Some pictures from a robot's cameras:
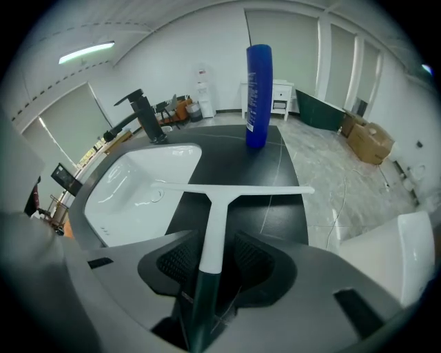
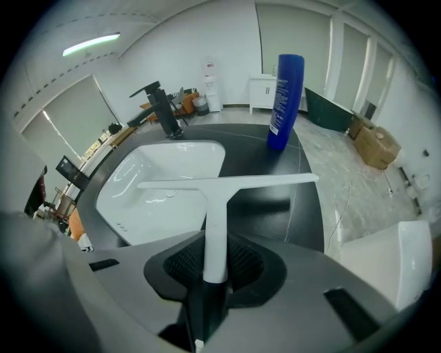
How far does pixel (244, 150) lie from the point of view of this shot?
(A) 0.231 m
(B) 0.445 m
A
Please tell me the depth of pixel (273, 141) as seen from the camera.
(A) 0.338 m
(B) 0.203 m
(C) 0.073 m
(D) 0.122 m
B
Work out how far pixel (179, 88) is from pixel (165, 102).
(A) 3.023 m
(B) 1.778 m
A
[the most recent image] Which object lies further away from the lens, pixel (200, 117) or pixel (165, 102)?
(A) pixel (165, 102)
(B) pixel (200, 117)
B
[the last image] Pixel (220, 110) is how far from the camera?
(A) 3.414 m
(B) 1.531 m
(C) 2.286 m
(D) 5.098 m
C
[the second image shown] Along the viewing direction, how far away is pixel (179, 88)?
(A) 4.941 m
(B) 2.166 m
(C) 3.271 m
B
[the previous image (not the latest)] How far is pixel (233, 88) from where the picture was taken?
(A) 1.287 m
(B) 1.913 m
B
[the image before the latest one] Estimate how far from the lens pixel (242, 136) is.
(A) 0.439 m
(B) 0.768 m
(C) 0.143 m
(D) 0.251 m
D
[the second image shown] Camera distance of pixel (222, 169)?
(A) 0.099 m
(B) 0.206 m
B
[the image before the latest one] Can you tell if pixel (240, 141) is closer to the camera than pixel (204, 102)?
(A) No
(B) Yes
B
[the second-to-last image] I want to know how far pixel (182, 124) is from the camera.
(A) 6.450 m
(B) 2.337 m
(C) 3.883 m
B
